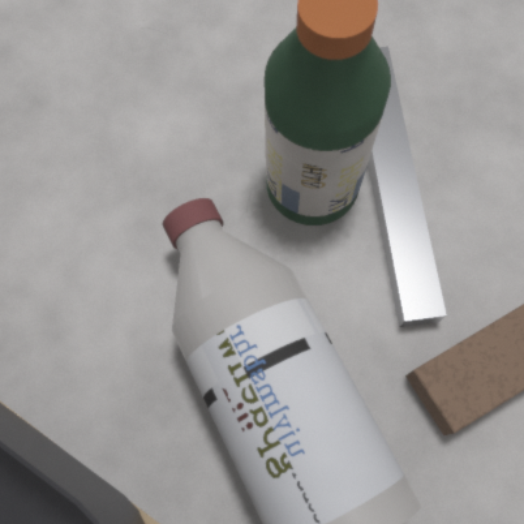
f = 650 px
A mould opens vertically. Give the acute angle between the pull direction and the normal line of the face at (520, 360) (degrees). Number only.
0
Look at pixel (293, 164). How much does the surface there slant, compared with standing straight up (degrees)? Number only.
0
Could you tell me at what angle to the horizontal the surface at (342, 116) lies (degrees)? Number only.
64
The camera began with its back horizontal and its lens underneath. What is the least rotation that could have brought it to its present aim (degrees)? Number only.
18
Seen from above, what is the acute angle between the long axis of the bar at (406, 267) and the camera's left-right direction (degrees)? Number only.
83
